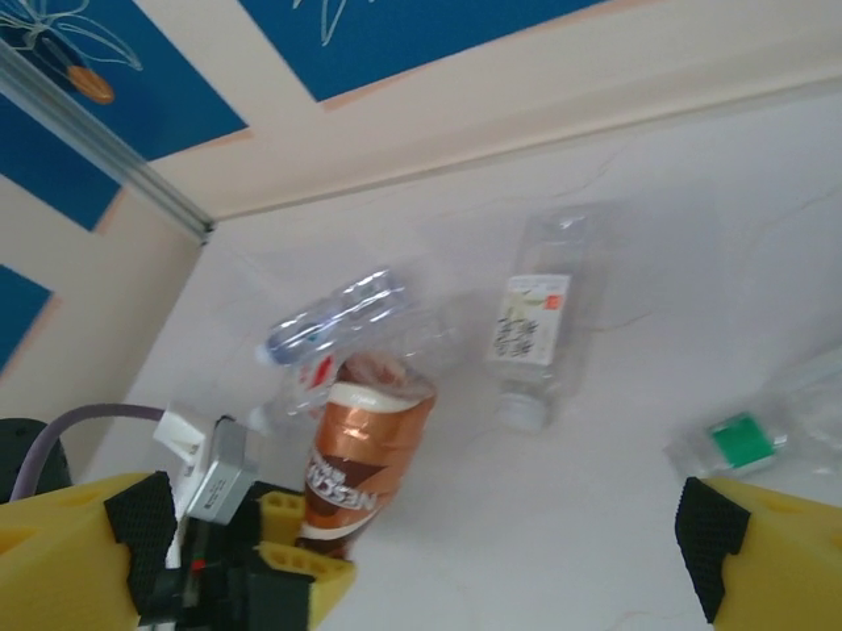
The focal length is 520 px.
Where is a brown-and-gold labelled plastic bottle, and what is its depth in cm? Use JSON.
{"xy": [367, 451], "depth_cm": 27.6}
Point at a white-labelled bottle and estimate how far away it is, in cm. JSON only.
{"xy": [537, 320], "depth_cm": 41.3}
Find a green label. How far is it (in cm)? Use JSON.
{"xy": [745, 439], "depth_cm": 30.1}
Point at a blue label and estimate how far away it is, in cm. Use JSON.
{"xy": [329, 317], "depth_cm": 54.4}
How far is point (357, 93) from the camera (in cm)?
61.3
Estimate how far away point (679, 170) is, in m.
0.480
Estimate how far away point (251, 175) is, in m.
0.795
